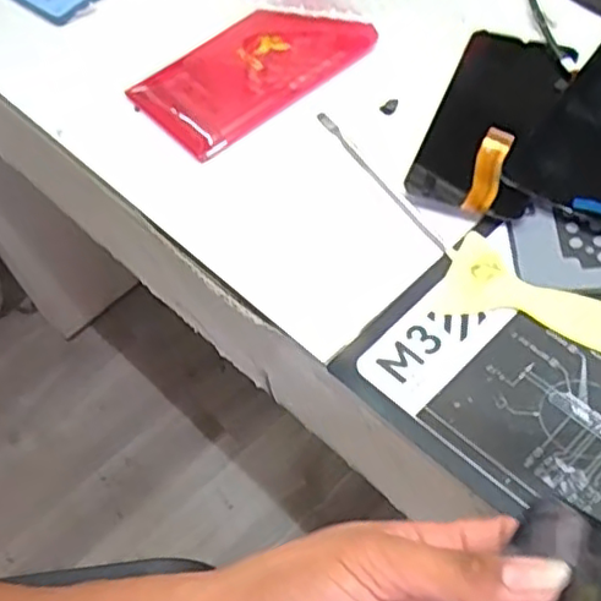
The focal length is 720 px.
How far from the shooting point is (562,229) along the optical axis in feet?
1.358

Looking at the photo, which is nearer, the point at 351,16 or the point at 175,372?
the point at 351,16

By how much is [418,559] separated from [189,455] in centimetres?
97.6

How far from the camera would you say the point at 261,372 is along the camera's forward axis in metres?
0.476

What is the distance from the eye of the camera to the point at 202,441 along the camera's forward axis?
1.199 m

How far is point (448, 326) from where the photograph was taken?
1.261 ft

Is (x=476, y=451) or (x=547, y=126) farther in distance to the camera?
(x=547, y=126)

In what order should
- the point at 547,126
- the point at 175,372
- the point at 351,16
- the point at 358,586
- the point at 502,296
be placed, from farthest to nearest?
the point at 175,372
the point at 351,16
the point at 547,126
the point at 502,296
the point at 358,586

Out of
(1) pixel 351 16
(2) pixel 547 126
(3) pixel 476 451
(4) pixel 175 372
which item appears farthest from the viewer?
(4) pixel 175 372

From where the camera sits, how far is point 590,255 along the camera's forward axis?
404 mm

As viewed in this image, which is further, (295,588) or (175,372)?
(175,372)

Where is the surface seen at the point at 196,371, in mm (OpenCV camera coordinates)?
(-182, 127, 1245)

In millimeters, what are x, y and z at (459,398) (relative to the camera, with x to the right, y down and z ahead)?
(81, 51, 361)

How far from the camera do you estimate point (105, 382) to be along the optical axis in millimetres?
1270

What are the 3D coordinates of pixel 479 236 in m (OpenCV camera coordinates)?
(0.102, -0.035, 0.414)

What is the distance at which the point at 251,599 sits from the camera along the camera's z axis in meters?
0.253

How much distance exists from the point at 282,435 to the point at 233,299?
800 mm

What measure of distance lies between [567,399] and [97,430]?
100.3 centimetres

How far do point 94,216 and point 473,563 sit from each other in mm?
367

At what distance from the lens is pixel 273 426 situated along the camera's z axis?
118.1 cm

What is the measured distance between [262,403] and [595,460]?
0.878 m

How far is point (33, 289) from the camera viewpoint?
1258mm

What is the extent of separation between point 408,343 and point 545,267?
0.298 feet
